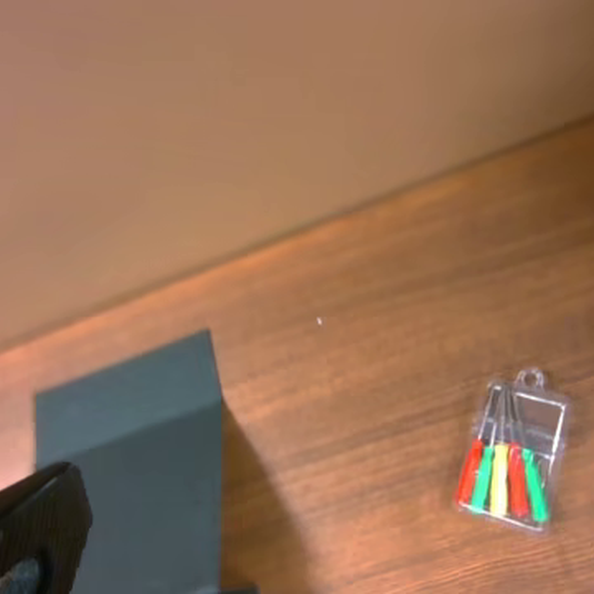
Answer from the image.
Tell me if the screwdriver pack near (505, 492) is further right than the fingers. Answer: yes
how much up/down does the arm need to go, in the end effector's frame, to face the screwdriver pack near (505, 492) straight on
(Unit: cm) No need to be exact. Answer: down 24 centimeters
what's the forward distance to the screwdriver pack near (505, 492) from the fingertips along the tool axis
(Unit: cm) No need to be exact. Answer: 24 centimeters
